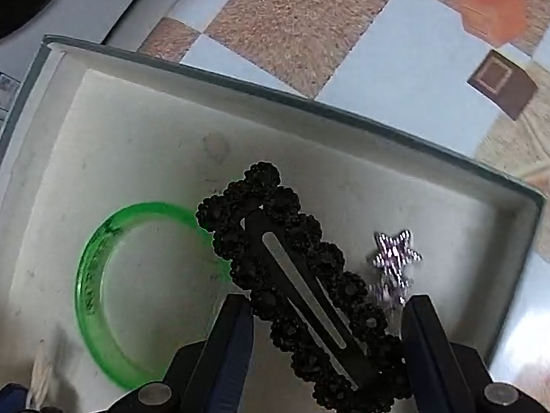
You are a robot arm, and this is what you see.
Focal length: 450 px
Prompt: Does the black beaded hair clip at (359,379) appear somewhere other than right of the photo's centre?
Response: no

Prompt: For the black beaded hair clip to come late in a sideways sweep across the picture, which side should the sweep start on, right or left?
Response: left

